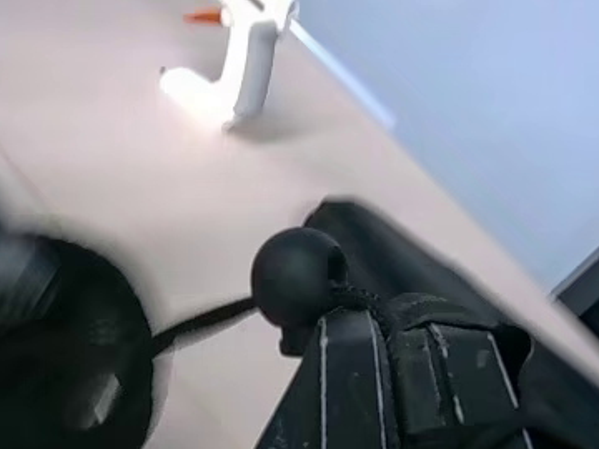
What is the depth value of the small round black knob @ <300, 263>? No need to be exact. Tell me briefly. It's roughly 10 centimetres from the lens.
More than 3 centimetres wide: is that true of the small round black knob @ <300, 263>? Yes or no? no
